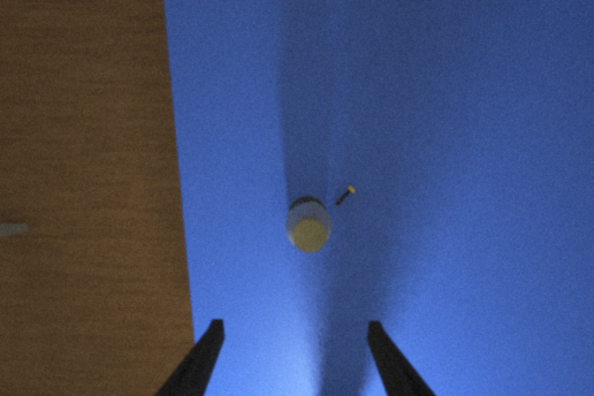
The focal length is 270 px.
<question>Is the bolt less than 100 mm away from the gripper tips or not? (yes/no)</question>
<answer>no</answer>
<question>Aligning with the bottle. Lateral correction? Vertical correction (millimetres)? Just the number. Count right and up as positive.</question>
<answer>10, 30</answer>
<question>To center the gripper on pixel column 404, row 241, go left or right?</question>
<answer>right</answer>
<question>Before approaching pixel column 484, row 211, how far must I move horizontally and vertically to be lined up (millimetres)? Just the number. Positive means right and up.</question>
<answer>229, 21</answer>
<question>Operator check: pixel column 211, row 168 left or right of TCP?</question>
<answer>left</answer>
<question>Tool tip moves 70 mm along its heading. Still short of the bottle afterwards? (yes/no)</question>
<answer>yes</answer>
